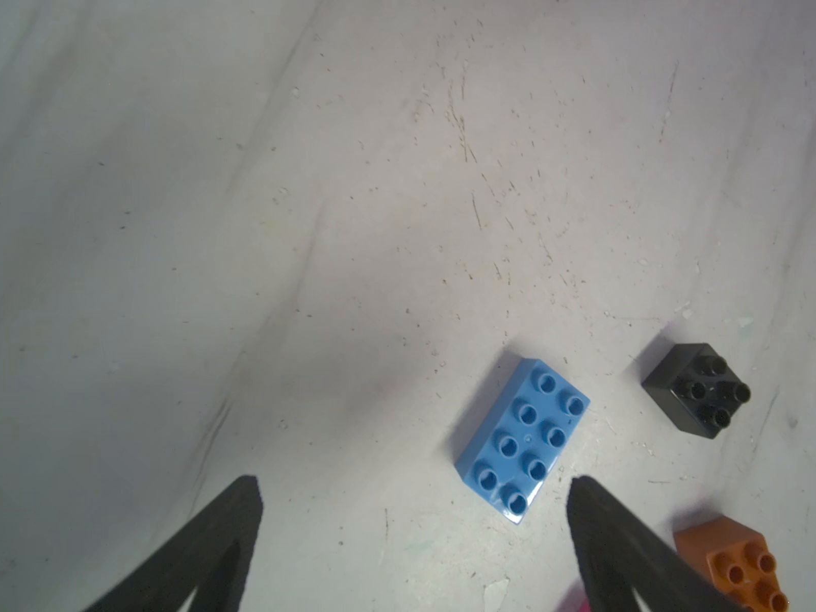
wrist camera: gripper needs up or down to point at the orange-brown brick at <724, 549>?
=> down
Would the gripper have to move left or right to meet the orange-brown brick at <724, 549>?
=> right
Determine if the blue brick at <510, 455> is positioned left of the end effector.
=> No
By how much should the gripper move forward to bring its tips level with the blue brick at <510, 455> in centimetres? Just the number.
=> 4.6
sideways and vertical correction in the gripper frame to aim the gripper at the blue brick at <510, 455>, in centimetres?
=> right by 4.1, then down by 3.9
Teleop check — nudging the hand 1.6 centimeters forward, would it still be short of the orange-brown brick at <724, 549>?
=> Yes
